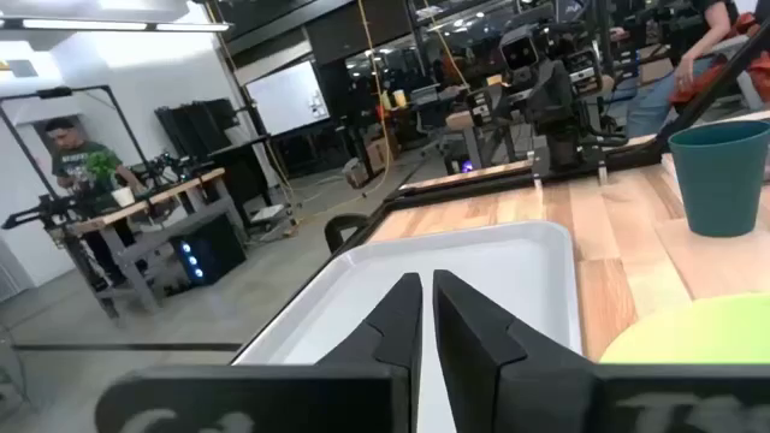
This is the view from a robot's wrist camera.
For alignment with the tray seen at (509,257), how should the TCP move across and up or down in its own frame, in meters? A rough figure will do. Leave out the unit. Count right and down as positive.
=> 0.15, 0.17
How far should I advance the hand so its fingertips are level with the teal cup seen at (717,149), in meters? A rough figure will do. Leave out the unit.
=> 0.28
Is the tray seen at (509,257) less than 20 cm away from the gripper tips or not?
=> no
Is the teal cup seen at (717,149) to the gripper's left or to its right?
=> right
